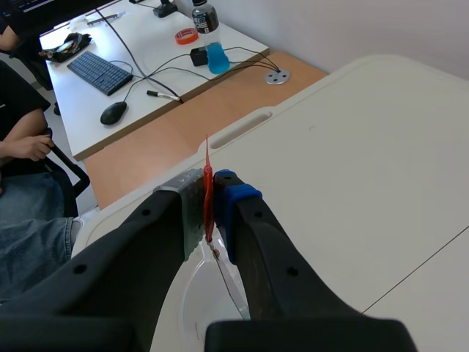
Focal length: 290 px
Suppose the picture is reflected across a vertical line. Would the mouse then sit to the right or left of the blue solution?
right
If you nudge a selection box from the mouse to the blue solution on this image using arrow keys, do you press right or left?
right
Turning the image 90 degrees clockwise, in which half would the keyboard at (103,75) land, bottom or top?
top
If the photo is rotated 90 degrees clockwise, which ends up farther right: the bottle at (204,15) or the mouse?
the bottle
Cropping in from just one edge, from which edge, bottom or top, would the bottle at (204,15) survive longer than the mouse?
bottom
